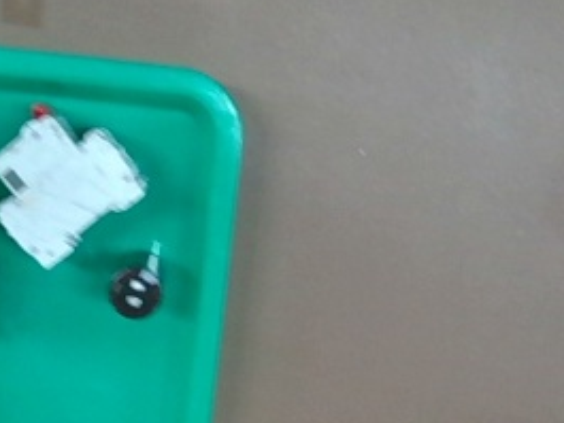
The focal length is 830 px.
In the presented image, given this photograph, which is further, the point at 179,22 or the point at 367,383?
the point at 367,383

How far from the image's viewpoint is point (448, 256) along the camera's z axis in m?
0.53

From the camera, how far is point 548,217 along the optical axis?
53.1 centimetres

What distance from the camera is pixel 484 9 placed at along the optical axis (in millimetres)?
507

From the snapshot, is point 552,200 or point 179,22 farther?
point 552,200

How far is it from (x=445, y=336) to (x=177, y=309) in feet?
0.57

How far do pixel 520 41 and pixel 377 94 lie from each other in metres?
0.09

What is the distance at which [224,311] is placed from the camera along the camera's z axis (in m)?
0.49

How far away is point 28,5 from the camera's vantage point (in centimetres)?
47.7

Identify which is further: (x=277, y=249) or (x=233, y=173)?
(x=277, y=249)

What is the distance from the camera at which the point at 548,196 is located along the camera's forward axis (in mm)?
529

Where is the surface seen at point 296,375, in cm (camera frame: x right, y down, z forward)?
(0.9, 10.7, 53.0)

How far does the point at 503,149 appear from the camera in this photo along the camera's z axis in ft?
1.71

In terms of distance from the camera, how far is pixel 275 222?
512 mm

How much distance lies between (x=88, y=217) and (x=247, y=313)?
4.76 inches

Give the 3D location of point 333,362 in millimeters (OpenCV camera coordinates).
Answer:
(33, 98, 531)

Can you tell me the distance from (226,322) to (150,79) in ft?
0.51

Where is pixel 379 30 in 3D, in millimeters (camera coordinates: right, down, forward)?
(55, -102, 502)

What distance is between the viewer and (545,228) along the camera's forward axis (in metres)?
0.53

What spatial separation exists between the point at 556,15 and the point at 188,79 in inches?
8.53

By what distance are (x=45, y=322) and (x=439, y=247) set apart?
0.25 m
